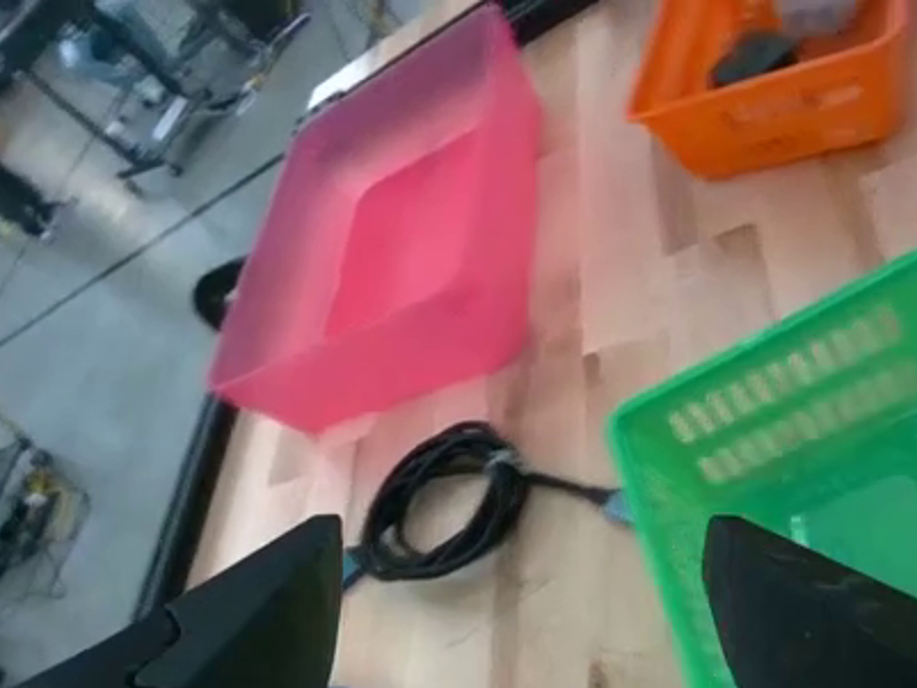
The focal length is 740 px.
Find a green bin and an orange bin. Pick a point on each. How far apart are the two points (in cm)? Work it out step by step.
Green bin: pixel (892, 430), depth ≈ 24.8 cm
Orange bin: pixel (810, 110), depth ≈ 30.5 cm
Offset in the image plane ≈ 13.2 cm
Depth offset = 30.5 - 24.8 = 5.7 cm
Total distance = √(offset in the image plane² + depth offset²) = √(13.2² + 5.7²) = 14.4 cm
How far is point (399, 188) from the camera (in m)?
0.551
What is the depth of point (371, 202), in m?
0.567
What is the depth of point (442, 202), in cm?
50.8
